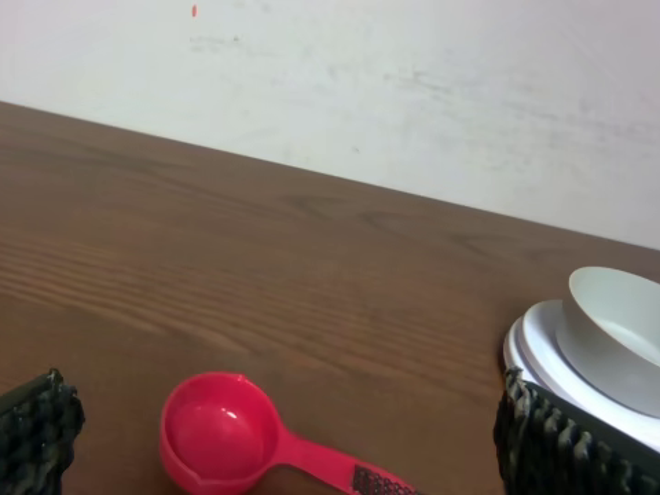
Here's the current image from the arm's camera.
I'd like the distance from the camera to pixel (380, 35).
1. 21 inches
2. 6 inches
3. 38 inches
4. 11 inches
1
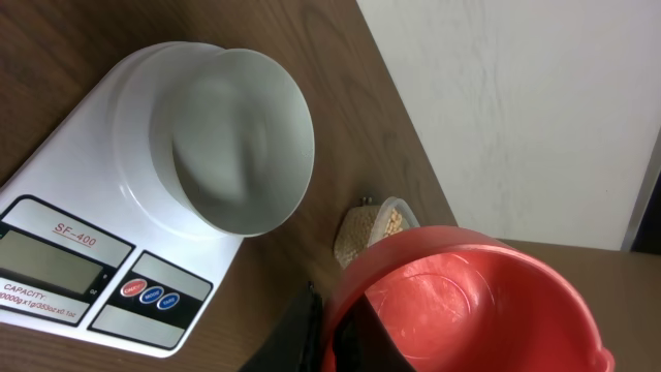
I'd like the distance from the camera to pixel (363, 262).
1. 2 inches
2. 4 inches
2
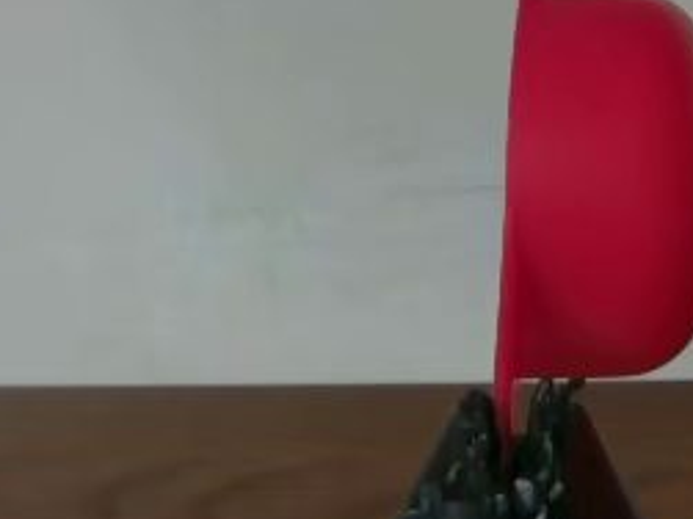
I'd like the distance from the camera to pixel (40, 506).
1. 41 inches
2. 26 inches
2
